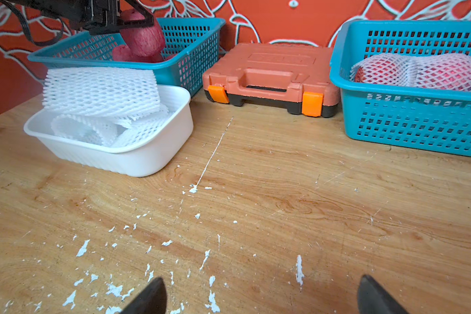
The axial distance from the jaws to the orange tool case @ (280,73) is 39.3cm.
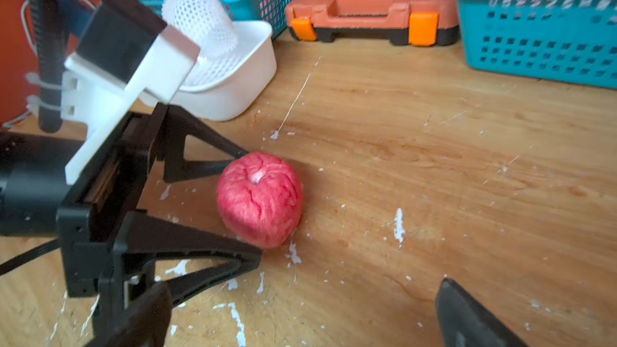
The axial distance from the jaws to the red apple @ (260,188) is 11.1cm.
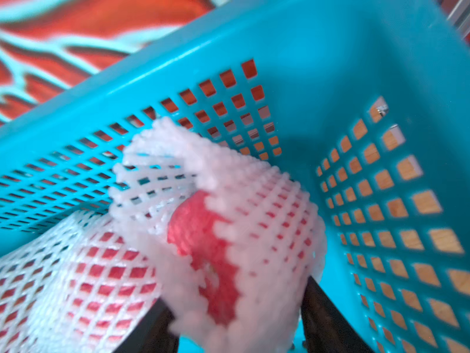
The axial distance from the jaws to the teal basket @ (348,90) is 3.7cm.
